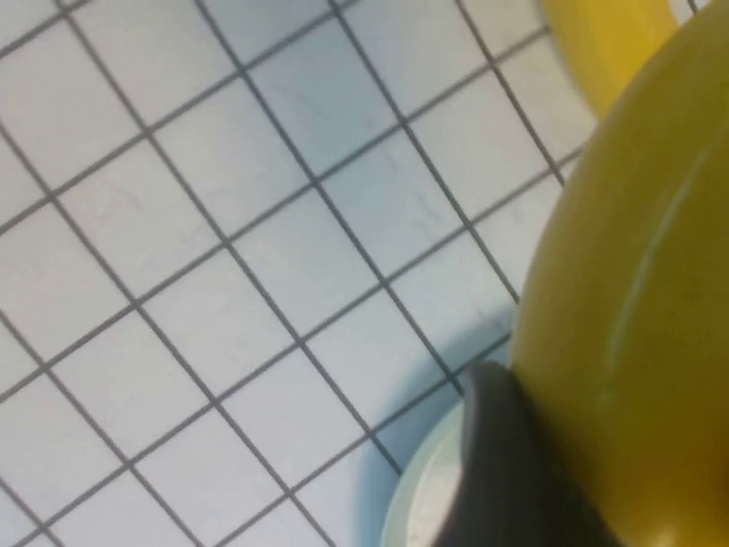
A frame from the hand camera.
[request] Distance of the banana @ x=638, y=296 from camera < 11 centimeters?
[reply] Yes
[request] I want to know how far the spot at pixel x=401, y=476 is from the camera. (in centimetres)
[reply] 27.4
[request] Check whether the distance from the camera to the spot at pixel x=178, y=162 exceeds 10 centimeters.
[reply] Yes
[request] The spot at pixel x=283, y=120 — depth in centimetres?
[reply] 25.8
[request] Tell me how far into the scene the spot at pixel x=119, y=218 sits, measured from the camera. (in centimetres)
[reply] 25.3
